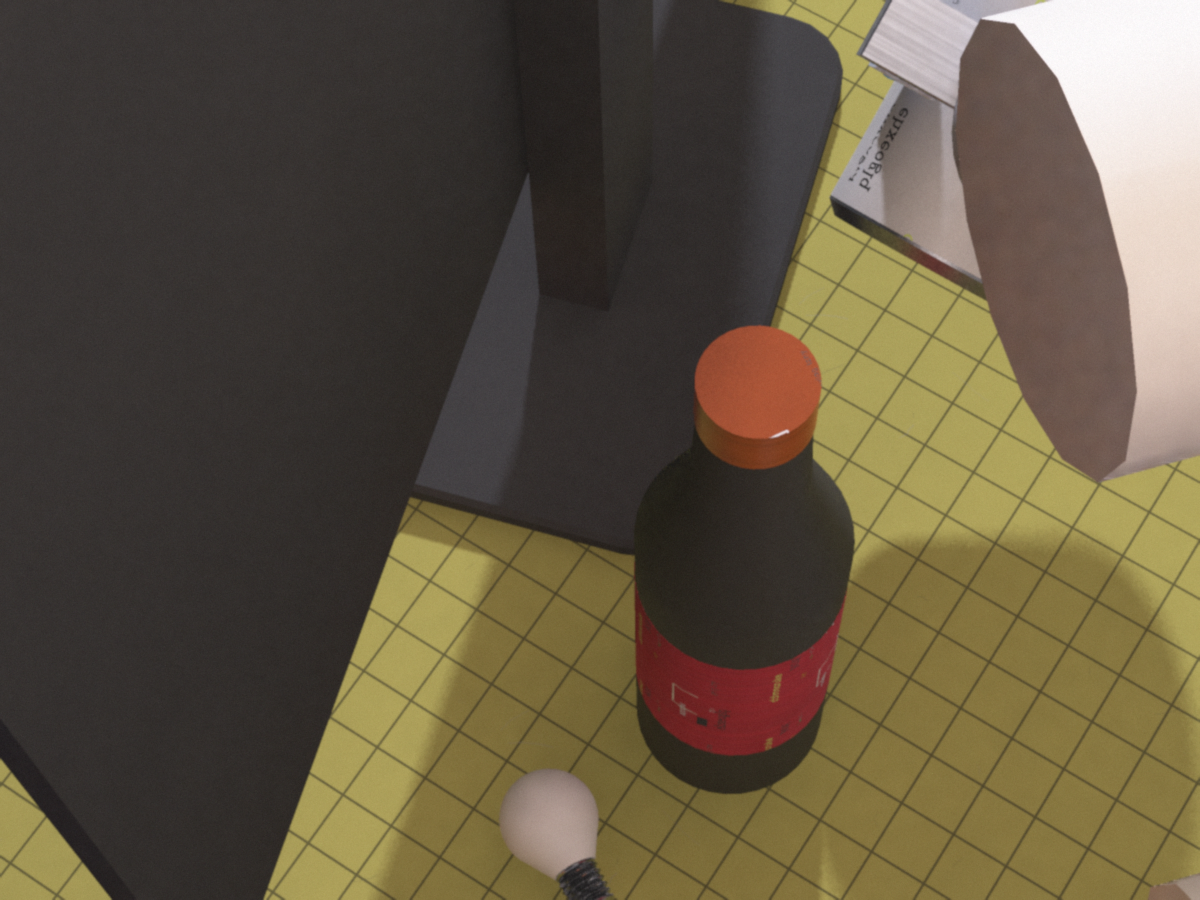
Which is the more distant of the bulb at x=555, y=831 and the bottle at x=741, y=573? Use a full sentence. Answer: Of the bulb at x=555, y=831 and the bottle at x=741, y=573, the more remote from the camera is the bulb.
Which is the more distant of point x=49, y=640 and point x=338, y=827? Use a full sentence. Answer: Of point x=49, y=640 and point x=338, y=827, the more remote from the camera is point x=338, y=827.
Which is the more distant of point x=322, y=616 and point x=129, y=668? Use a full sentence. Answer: Of point x=322, y=616 and point x=129, y=668, the more remote from the camera is point x=322, y=616.
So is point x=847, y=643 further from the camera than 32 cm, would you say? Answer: yep
